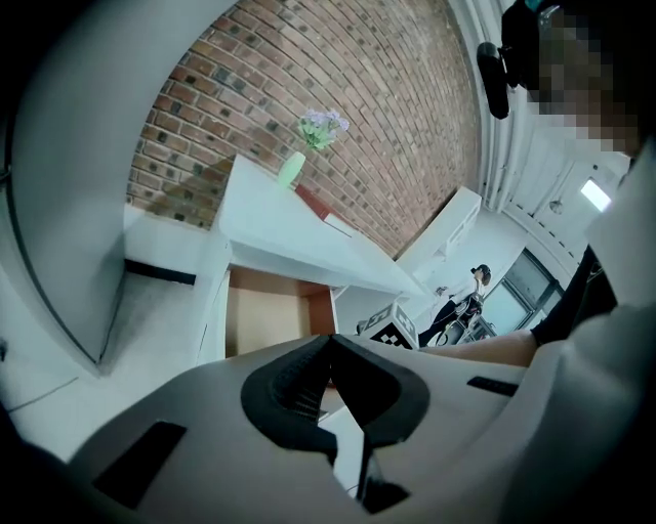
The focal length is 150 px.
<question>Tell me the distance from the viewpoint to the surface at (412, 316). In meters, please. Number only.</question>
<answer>1.616</answer>
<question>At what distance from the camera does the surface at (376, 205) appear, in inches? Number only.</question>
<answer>44.9</answer>
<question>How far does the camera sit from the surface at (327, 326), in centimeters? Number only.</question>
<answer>43.8</answer>
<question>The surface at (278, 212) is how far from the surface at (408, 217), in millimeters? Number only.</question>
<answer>1541</answer>
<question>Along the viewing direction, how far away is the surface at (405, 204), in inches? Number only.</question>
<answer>51.0</answer>
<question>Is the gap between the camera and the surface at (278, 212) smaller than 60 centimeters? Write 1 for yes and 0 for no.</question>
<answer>1</answer>
